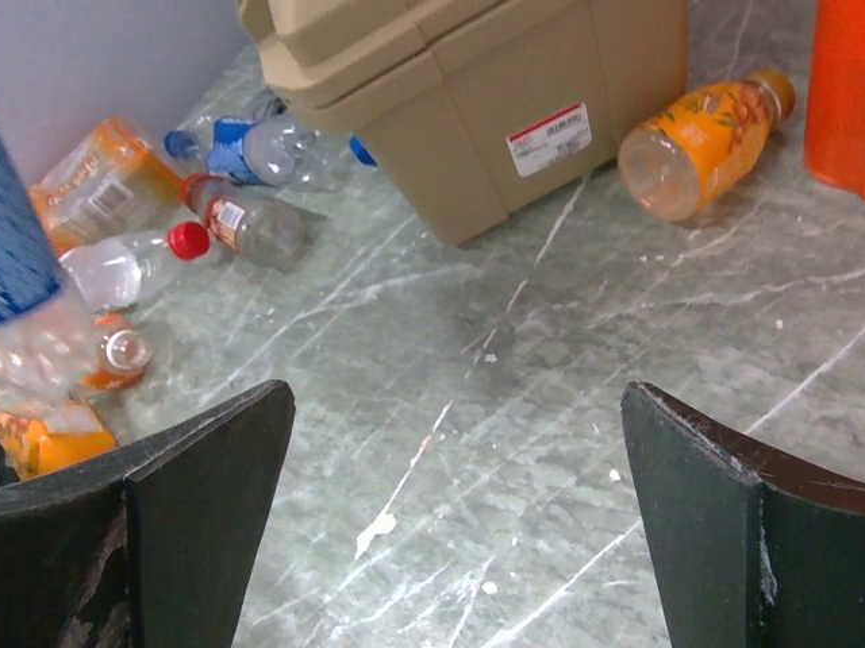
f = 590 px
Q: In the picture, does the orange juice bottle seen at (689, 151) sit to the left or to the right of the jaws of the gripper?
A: right
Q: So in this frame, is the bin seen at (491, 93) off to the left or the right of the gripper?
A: right
